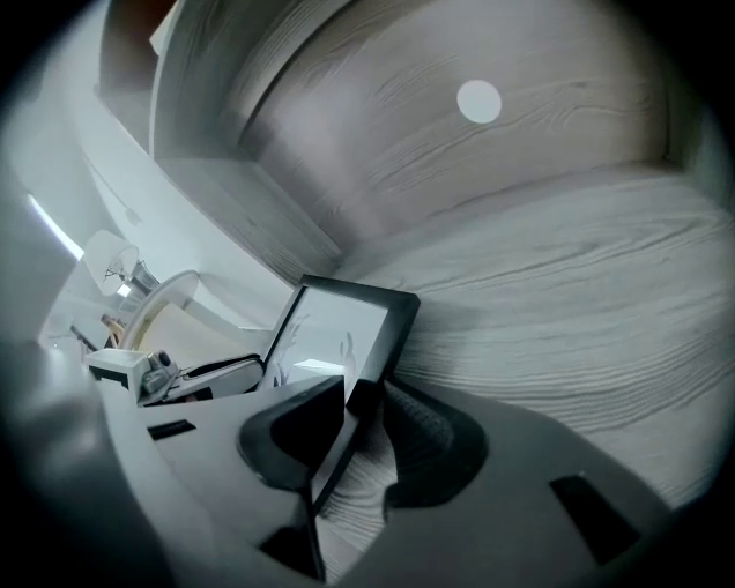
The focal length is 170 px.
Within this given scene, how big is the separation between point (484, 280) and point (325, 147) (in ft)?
0.845

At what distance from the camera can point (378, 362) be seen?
0.116 metres

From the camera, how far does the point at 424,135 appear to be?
0.158 m

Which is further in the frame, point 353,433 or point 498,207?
point 498,207

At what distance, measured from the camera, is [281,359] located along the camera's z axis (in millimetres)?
158

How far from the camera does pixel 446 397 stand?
7.2 cm

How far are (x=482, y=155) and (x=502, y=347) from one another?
215 mm

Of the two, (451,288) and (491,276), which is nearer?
(491,276)

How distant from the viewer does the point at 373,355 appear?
119 mm

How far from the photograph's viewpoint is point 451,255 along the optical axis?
0.174 m

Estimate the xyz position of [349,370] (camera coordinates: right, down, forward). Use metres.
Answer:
(-0.013, 0.057, 0.123)

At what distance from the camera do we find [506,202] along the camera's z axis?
16.3cm

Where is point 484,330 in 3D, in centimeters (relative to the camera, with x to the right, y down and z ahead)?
(8.6, 2.7, 11.3)

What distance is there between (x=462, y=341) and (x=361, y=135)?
25.6 centimetres

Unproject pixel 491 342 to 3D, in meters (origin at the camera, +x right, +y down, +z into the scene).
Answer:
(0.087, 0.034, 0.106)

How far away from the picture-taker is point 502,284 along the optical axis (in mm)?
123

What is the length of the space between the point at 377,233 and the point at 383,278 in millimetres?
119

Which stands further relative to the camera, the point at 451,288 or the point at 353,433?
the point at 451,288

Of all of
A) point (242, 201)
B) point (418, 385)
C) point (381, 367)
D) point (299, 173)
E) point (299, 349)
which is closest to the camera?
point (418, 385)

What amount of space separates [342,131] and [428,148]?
0.111 m

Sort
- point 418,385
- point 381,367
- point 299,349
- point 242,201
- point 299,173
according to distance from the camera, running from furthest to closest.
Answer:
point 299,173 → point 242,201 → point 299,349 → point 381,367 → point 418,385

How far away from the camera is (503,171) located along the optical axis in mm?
158

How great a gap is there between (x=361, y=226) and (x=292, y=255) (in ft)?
0.420
